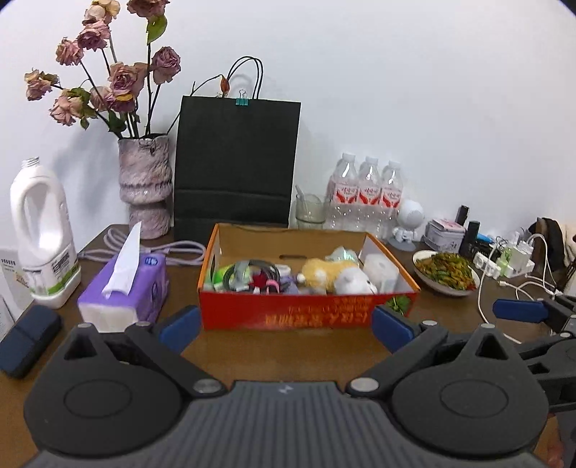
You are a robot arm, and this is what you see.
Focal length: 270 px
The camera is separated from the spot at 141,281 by 324 millimeters.
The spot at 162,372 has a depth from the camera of 64 millimeters.
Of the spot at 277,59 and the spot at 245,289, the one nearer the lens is the spot at 245,289.
